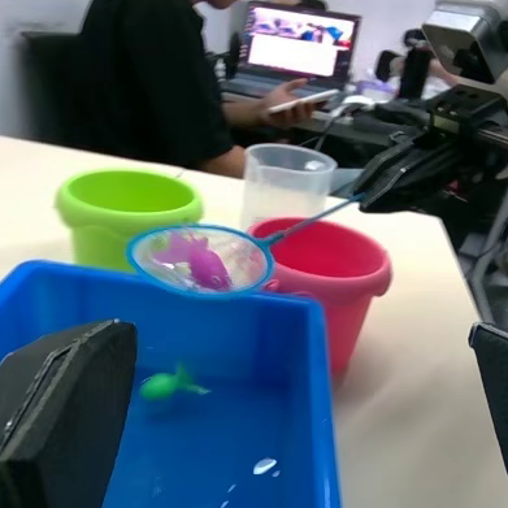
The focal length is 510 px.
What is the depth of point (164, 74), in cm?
86.7
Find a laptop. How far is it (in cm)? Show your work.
Location: (289, 43)
Endpoints: (240, 46), (350, 63)
Apparent span = sqrt((350 - 240)**2 + (63 - 46)**2) = 111 px
Real span ~ 29.2 cm
Depth = focal length * real span / apparent span = 510 * 29.2 / 111 = 134.2 cm
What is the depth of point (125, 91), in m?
0.884
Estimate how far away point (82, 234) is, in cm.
35.6
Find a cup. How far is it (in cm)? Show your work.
Location: (122, 216)
Endpoints: (64, 220), (198, 220)
Apparent span = 198 - 64 = 134 px
Real span ~ 9.4 cm
Depth = focal length * real span / apparent span = 510 * 9.4 / 134 = 35.8 cm
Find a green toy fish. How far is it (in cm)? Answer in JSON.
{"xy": [163, 385], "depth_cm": 31.1}
